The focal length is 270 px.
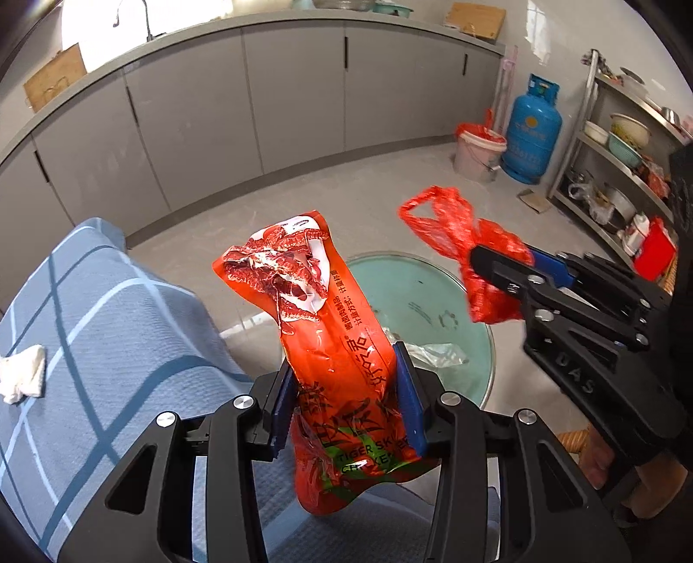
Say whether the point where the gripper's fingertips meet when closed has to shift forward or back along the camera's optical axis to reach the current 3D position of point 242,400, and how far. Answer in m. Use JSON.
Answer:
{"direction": "back", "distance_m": 0.057}

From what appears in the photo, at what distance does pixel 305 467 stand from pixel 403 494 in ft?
0.35

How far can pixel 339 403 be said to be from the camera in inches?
3.72

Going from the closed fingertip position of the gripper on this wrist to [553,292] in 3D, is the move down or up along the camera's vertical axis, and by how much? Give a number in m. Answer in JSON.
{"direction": "up", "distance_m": 0.031}

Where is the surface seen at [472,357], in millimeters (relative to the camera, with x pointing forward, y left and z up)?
(270, -146, -82)

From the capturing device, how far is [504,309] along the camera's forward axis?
13.2cm

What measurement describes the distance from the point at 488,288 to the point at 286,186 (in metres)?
1.13

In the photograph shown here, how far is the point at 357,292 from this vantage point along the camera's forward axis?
12.5 cm

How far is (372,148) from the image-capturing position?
1240 millimetres

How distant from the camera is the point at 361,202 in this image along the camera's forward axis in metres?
1.05

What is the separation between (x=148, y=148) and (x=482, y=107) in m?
1.91

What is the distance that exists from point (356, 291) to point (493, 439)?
8.7 cm

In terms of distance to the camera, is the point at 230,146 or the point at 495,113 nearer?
the point at 230,146

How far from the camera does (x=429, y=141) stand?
54.53 inches

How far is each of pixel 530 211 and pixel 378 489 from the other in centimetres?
141.1

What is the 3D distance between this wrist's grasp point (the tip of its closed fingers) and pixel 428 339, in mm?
259

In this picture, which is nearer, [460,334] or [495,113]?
[460,334]

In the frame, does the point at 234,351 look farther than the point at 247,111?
No

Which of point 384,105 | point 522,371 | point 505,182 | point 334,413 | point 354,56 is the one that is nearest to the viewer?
point 334,413

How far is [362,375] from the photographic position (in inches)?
4.00

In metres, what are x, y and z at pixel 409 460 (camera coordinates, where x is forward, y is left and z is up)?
(0.084, -0.025, -0.067)

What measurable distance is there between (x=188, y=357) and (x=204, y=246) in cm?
88.9

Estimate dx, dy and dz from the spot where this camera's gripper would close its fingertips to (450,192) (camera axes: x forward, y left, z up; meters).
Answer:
(0.056, -0.082, 0.105)

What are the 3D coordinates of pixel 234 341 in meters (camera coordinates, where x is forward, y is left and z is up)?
(0.682, 0.299, -0.156)

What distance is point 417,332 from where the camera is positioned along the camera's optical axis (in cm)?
37.3

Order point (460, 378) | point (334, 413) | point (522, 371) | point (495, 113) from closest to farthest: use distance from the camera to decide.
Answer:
1. point (334, 413)
2. point (460, 378)
3. point (522, 371)
4. point (495, 113)

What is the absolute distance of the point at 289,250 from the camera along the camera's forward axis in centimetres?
13.3
